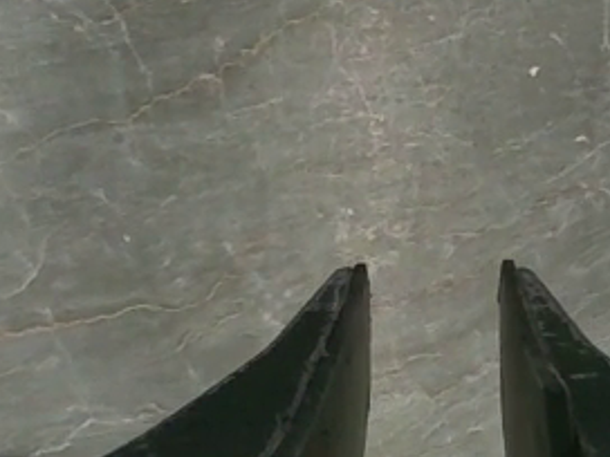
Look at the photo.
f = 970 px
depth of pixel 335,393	9.7 centimetres
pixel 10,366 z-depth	26.3 centimetres
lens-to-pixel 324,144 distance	25.8 centimetres
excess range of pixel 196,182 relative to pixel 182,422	16.5 centimetres
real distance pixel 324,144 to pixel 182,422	17.3 centimetres
